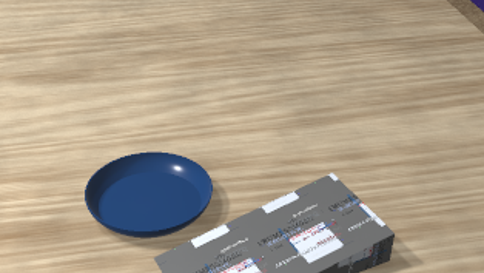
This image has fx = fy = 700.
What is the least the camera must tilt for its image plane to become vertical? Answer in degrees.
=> 34 degrees
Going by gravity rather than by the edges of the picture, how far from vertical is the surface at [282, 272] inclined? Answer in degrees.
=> 80 degrees
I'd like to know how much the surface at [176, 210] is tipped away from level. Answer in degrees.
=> 0 degrees
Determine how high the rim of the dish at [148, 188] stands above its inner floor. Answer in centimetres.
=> 1.6 centimetres
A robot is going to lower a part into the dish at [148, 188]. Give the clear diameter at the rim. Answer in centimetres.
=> 10.9 centimetres
